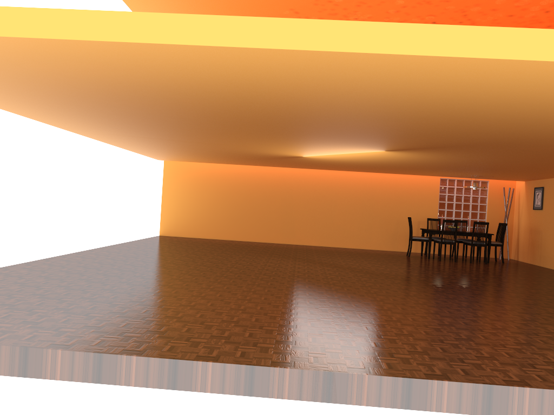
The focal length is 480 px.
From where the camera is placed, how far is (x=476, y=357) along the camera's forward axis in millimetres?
3001

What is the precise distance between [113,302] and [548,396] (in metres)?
3.08

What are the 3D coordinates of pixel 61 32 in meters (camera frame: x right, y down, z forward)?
(-1.19, -0.96, 2.64)

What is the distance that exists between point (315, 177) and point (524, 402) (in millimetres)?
8611

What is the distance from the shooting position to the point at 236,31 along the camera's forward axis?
2.59m

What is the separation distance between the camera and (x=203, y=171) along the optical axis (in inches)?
436

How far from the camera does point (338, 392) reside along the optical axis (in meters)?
2.57

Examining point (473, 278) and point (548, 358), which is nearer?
point (548, 358)

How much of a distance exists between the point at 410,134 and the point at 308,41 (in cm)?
281

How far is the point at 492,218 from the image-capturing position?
35.2 ft

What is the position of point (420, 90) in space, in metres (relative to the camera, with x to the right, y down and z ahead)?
(0.98, -0.80, 3.26)

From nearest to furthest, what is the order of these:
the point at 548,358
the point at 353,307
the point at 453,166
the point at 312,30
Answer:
the point at 312,30 < the point at 548,358 < the point at 353,307 < the point at 453,166

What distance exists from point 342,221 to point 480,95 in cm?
769

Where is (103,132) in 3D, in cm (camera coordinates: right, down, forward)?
(-236, -102, 652)

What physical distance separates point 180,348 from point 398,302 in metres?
2.54

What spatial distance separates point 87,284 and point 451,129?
3.83m

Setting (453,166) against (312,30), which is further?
(453,166)

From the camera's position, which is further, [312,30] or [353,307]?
[353,307]

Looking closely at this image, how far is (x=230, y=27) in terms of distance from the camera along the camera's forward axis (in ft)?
8.51

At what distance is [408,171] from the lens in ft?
31.6

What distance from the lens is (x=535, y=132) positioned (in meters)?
4.55

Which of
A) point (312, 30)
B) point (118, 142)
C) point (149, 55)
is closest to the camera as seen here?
point (312, 30)

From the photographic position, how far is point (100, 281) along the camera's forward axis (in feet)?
15.7
